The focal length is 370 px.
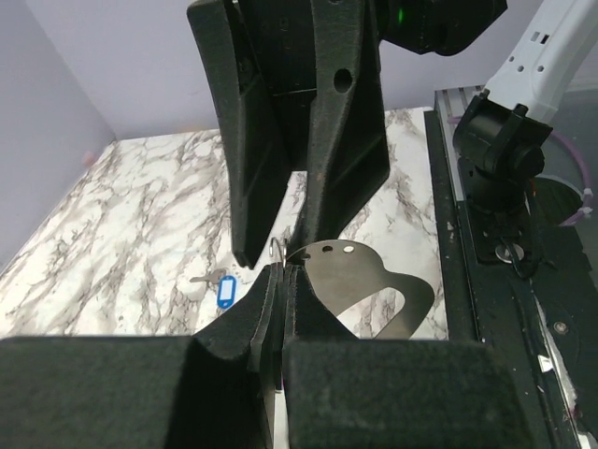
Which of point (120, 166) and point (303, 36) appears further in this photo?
point (120, 166)

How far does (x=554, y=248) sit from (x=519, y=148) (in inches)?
5.37

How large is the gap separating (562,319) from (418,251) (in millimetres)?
166

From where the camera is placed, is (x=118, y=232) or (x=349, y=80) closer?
(x=349, y=80)

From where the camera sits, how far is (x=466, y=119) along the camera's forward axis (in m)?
0.41

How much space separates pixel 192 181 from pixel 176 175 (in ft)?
0.16

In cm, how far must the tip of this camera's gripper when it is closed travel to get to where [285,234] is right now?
38.3

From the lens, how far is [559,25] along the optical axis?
33.3 cm

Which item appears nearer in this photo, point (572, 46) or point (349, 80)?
point (349, 80)

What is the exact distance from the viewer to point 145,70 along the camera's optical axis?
2.470 feet

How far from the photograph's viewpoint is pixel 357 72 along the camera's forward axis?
5.80 inches

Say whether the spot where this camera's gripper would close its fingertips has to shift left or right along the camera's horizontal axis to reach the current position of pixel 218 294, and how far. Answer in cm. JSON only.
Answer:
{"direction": "left", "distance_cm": 10.4}

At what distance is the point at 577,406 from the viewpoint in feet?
1.04

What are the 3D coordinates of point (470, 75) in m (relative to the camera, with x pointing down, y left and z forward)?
(-0.281, -0.308, 0.664)

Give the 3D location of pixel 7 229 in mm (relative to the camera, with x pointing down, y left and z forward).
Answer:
(1, 525, 643)

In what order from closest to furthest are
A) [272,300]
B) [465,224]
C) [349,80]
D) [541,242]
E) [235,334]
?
[235,334], [272,300], [349,80], [541,242], [465,224]

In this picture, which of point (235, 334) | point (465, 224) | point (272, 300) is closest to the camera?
point (235, 334)

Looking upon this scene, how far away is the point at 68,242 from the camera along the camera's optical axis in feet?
2.08

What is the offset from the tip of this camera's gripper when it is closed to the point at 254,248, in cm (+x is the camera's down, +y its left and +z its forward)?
(-1.0, 1.6, 2.7)

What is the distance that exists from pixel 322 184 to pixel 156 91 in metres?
0.76

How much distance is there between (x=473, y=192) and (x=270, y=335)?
450 mm

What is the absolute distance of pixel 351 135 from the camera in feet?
0.53

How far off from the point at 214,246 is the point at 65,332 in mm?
231

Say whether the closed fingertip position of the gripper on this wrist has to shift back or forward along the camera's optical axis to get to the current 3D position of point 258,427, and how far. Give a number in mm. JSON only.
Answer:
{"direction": "back", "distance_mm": 75}

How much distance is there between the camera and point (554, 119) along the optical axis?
577mm

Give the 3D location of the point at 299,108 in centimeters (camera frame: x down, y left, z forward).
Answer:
(-6.3, 0.1, 19.2)

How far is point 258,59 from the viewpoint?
0.18 m
